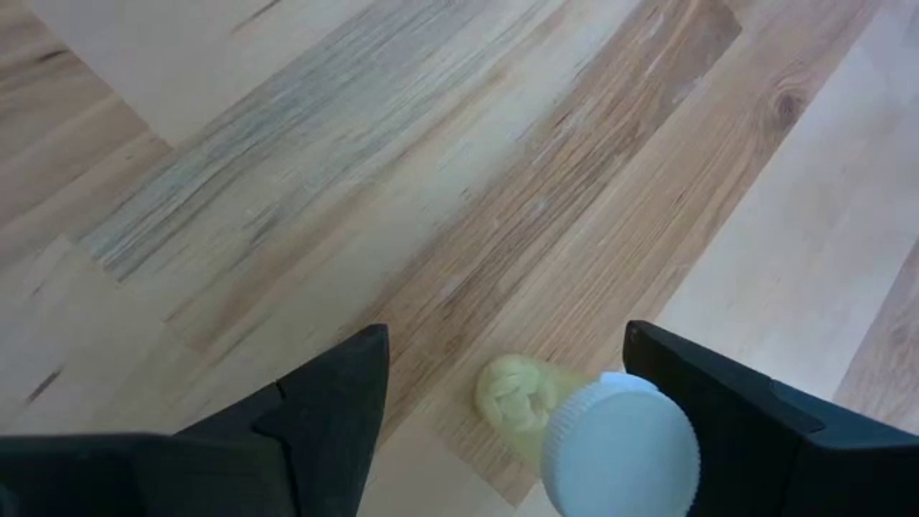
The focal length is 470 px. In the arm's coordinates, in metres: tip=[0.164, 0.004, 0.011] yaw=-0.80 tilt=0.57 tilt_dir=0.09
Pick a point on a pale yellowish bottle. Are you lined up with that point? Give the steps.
Pale yellowish bottle: pixel (583, 430)
Where the gripper would land: (468, 337)
Gap right in the image ≈ -0.011 m, after correcting for the viewing angle (in raw pixels, the point is right of the landing spot)
Gap up in the image ≈ -0.009 m
Image right, in the arm's axes = (cos(yaw), sin(yaw)) = (cos(-0.80), sin(-0.80)) = (0.697, -0.717)
Image up, in the arm's axes = (-sin(yaw), cos(yaw)) = (0.717, 0.697)
Move = gap right × image right + gap up × image up = -0.011 × (0.697, -0.717) + (-0.009) × (0.717, 0.697) = (-0.014, 0.002) m
Goal = tip + move = (0.164, 0.004) + (-0.014, 0.002) = (0.150, 0.006) m
Distance to move = √((-0.014)² + 0.002²) = 0.014 m
Lined up (within 0.02 m)? 0.014 < 0.02, so yes
